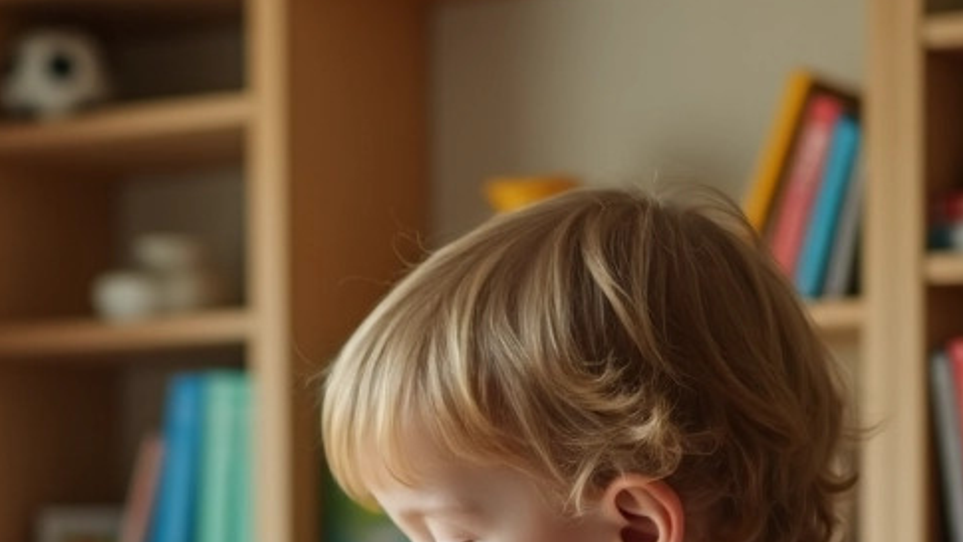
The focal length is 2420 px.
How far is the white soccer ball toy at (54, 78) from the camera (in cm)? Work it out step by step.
Edge pixels: (0, 80), (110, 80)
True size ≈ 13.7 cm
Apparent size = 110 − 0 = 110 px
Distance = focal length × true size / apparent size = 2420 × 13.7 / 110 = 301.4 cm
